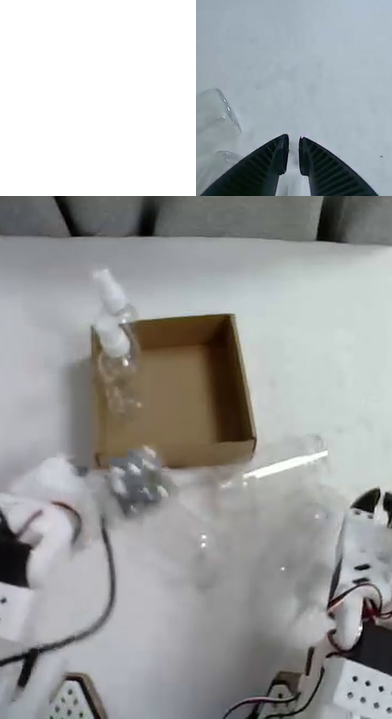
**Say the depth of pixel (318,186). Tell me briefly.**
Close to 0.096 meters.

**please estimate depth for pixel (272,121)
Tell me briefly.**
0.226 meters from the camera.

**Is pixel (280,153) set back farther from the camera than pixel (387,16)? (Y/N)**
N

